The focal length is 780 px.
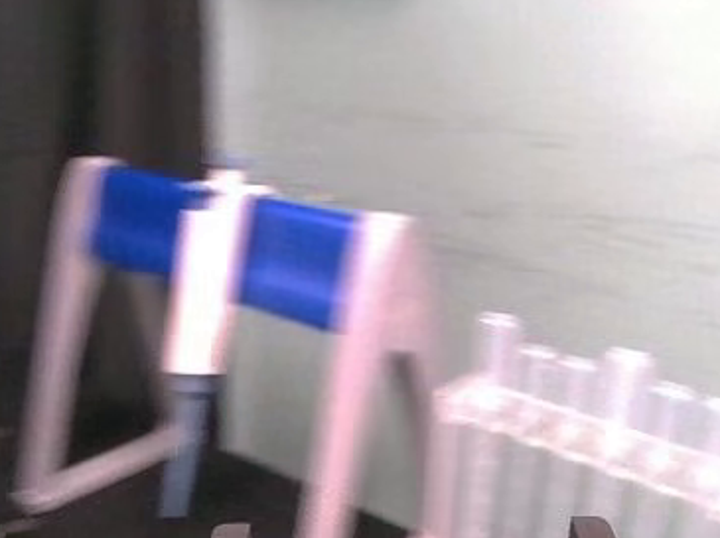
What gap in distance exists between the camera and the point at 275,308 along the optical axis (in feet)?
1.55

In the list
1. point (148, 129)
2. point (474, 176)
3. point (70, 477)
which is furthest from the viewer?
point (148, 129)

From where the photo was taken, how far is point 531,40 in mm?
772

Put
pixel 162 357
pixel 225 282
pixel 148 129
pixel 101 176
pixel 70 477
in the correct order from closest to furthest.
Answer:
pixel 225 282, pixel 101 176, pixel 70 477, pixel 162 357, pixel 148 129

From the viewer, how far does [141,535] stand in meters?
0.59

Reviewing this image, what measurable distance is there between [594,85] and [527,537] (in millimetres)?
496

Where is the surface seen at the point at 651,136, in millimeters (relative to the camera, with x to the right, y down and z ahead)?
(269, -122, 725)

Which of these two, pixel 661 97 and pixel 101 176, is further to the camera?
pixel 661 97

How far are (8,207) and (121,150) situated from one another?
144 millimetres

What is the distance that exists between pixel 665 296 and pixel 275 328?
520mm

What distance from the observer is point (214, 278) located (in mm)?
478

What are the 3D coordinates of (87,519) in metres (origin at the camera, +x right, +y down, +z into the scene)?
(-0.216, 0.199, 0.603)

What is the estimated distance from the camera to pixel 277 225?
0.48 m

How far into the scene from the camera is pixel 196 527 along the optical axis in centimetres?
59.9

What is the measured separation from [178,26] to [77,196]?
0.41 metres

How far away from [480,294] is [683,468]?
1.665 ft

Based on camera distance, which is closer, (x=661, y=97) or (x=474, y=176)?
(x=661, y=97)

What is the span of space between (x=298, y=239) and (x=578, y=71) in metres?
0.41

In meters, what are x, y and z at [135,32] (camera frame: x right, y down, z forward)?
(-0.260, -0.273, 0.904)

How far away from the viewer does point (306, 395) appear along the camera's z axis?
3.471ft

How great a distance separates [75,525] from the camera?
59.4 centimetres

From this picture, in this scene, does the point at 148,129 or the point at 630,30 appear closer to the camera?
the point at 630,30

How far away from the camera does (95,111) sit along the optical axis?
916mm
